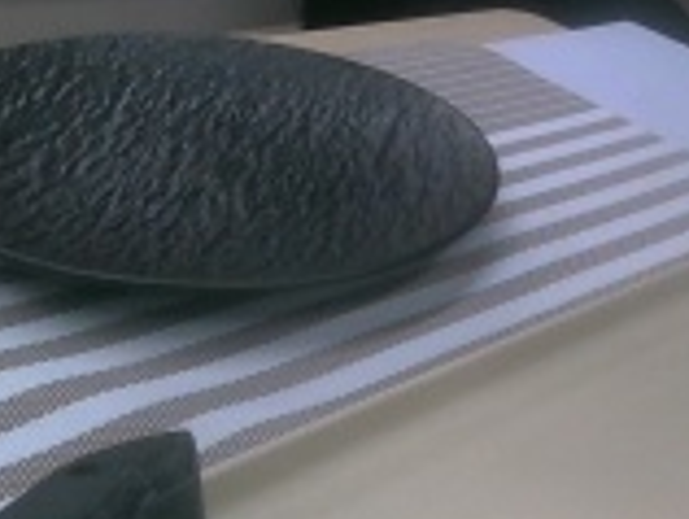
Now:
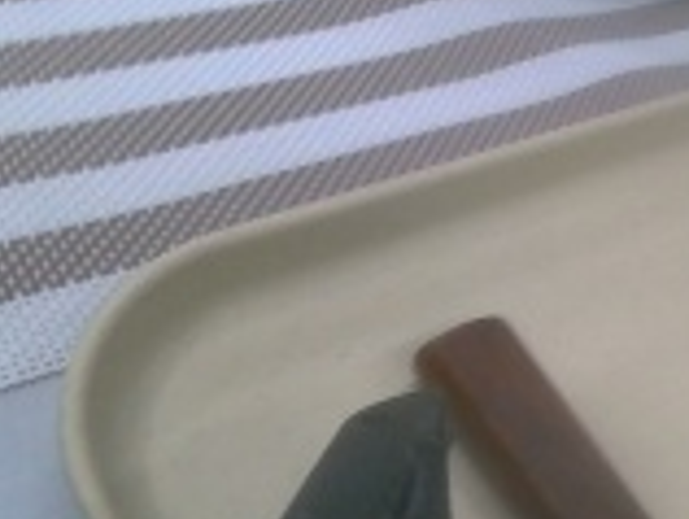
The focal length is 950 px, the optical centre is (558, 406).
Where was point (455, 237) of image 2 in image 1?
out of view
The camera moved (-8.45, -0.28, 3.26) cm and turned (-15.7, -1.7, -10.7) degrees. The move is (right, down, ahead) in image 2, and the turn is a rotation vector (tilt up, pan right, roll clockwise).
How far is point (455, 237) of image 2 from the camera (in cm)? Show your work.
Match in image 1: out of view, so can't triangulate
Estimated depth ≈ 17.0 cm
